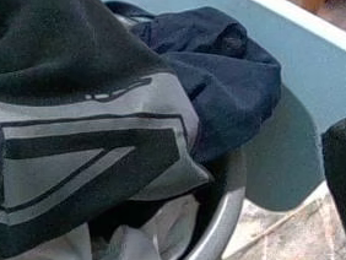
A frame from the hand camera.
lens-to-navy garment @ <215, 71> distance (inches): 14.4
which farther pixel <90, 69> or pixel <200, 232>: pixel <200, 232>
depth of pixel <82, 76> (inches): 10.3
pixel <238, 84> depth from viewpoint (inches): 14.2
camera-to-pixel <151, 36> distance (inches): 15.9
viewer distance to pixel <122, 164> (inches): 10.0
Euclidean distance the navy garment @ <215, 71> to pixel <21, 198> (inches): 7.3
